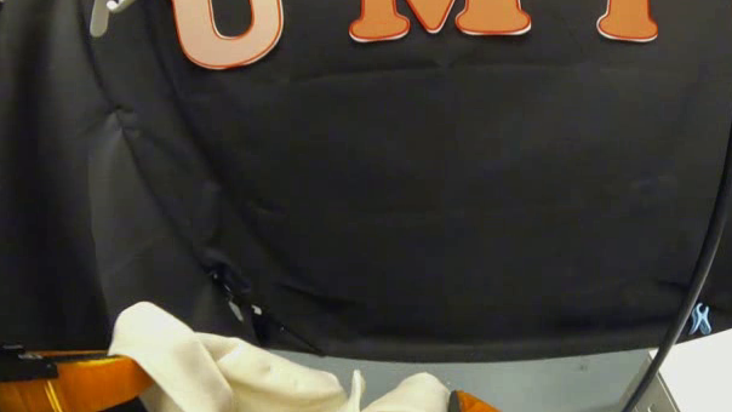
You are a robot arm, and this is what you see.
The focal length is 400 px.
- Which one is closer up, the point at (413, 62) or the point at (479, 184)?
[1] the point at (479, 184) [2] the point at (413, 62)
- [2]
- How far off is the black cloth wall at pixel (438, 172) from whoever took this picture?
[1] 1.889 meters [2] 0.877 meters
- [2]
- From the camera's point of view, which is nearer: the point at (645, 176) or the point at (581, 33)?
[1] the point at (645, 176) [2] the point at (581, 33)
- [2]
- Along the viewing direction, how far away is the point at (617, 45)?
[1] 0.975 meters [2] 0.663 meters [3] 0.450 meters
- [2]
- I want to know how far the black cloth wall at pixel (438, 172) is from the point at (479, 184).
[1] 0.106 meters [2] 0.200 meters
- [1]
